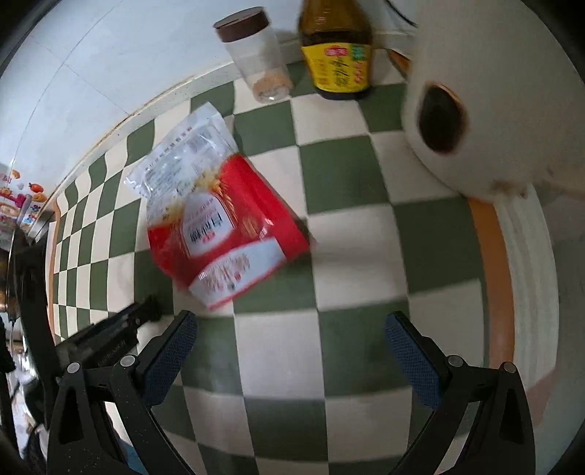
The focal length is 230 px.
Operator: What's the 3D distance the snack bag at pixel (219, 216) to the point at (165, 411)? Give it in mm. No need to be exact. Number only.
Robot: 227
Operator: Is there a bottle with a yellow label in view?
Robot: Yes, a bottle with a yellow label stands near the top of the view.
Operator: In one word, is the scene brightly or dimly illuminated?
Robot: Brightly
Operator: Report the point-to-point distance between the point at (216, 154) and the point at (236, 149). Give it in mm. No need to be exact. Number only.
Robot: 23
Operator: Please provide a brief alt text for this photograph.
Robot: Red packet on a checkered surface
